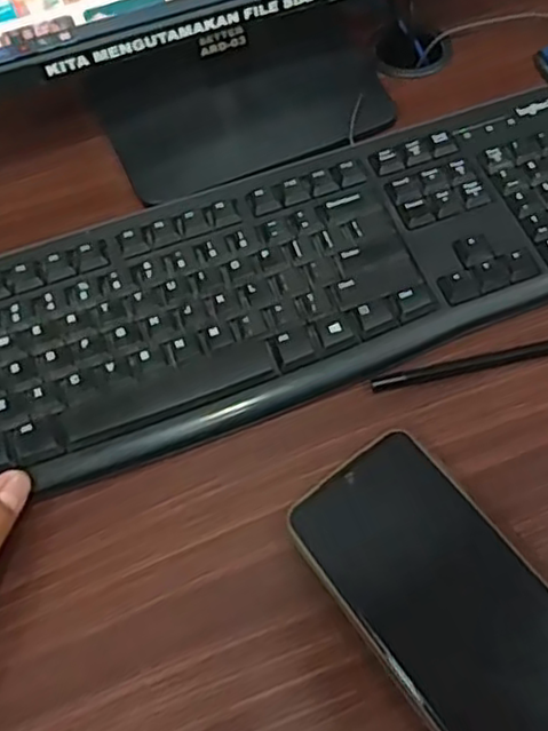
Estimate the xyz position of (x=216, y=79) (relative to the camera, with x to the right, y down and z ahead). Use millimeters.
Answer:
(-42, -206, 523)

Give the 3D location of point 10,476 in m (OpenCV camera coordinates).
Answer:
(-0.126, 0.051, 0.389)

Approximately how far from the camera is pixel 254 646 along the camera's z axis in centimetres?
36.1

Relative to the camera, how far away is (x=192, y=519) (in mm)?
391

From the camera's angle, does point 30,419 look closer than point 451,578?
No

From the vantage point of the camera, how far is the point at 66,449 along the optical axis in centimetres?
40.0

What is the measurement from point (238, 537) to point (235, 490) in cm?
2.3

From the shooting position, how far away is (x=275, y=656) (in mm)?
356

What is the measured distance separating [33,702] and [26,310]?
0.195 metres

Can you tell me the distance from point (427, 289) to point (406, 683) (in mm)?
194

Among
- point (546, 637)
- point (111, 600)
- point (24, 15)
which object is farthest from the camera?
point (24, 15)

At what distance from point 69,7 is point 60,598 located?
1.033 ft

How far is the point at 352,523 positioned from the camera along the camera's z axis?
36.5 cm

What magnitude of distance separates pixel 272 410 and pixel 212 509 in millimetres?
58

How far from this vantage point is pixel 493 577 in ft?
1.138

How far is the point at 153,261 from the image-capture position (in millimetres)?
444

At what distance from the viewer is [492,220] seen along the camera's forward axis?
0.431 meters

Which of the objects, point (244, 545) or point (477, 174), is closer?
point (244, 545)

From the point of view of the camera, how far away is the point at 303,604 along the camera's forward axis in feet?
1.194

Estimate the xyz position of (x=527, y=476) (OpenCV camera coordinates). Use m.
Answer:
(0.126, 0.054, 0.374)

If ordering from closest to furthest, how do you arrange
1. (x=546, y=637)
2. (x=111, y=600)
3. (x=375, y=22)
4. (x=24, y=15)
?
(x=546, y=637), (x=111, y=600), (x=24, y=15), (x=375, y=22)

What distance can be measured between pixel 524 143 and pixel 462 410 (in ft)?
0.606

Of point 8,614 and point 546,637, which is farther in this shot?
point 8,614
